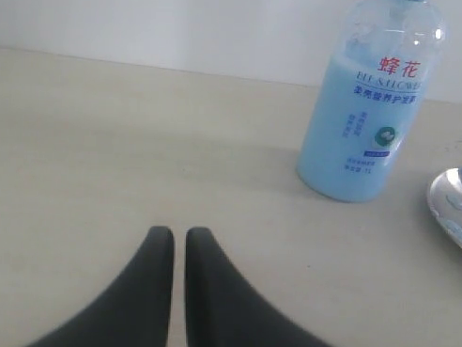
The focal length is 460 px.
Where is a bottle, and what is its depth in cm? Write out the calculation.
Pixel: (367, 108)
Edge pixels: (332, 55), (424, 90)
Apparent size = √((424 - 332)² + (90 - 55)²) = 98 px
Real size ≈ 8.2 cm
Distance from the camera = focal length × real size / apparent size = 460 × 8.2 / 98 = 38.5 cm
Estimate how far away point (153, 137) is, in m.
0.515
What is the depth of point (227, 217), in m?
0.415
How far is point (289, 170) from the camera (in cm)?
49.3
